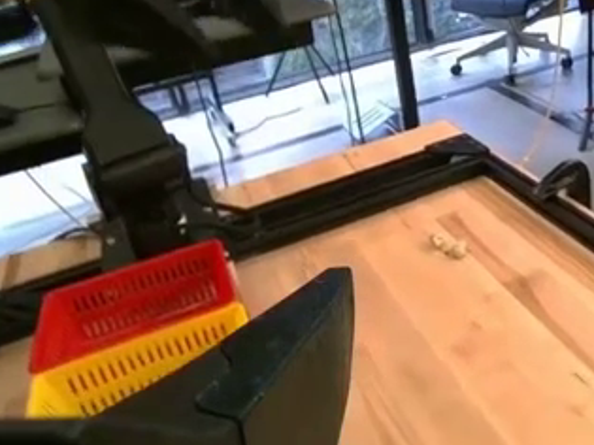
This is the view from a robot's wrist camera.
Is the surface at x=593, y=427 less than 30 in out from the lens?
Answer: yes
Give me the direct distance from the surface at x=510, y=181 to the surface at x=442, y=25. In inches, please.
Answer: approximately 126.1 in
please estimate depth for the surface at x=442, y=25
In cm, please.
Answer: approximately 357.4 cm
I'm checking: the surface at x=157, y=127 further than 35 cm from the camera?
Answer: yes
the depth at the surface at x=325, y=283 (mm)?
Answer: approximately 99 mm
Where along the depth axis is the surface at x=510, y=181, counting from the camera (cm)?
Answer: approximately 65.8 cm
